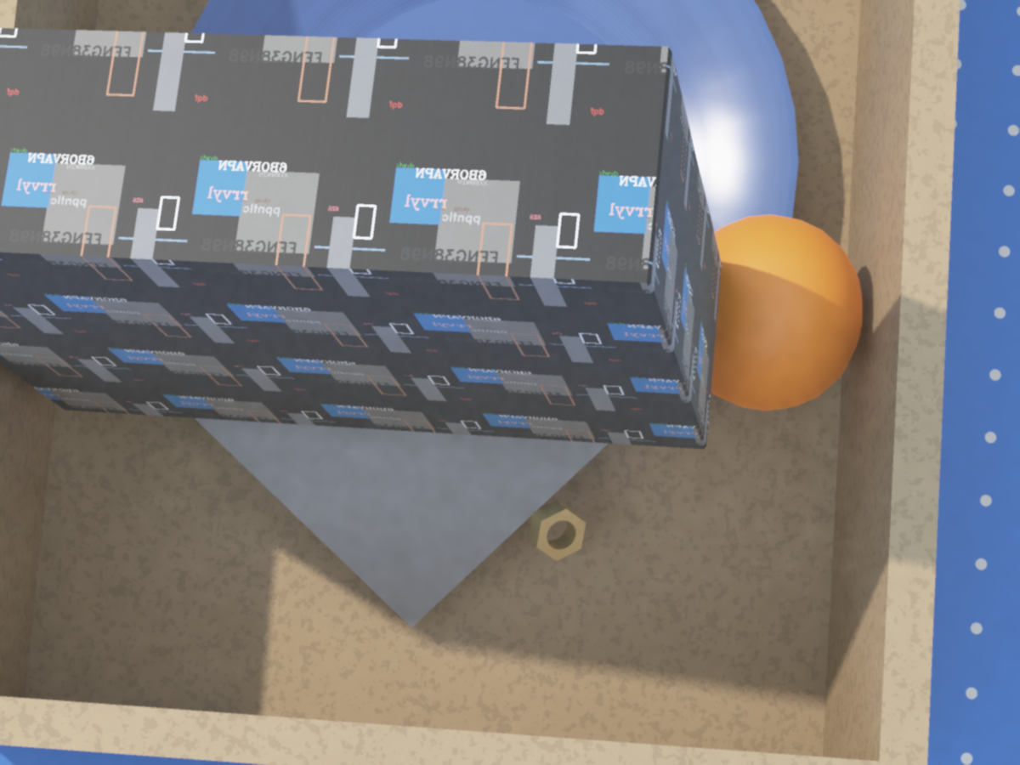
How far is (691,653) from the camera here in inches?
30.30

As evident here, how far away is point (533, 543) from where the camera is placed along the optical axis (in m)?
0.747

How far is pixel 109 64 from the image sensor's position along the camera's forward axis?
58.0 cm

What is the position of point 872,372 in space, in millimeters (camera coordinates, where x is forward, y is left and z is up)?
(715, -115, 3)

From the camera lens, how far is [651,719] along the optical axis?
76.6 centimetres

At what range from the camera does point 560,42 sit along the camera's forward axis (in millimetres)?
800

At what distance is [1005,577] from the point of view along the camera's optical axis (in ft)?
2.550

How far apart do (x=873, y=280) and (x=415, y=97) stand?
22.0 cm

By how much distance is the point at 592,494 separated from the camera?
778 millimetres

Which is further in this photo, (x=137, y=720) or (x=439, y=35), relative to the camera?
(x=439, y=35)

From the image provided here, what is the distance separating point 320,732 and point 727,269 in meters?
0.193

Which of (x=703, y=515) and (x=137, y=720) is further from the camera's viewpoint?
(x=703, y=515)

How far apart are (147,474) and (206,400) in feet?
0.284

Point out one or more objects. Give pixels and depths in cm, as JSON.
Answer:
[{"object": "box", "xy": [357, 234], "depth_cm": 55.5}]

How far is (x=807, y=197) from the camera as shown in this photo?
795 millimetres

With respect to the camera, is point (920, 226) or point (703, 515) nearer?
point (920, 226)

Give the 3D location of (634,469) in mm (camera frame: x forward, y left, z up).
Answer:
(780, -43, -30)

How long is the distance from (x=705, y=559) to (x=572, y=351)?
19.1 cm
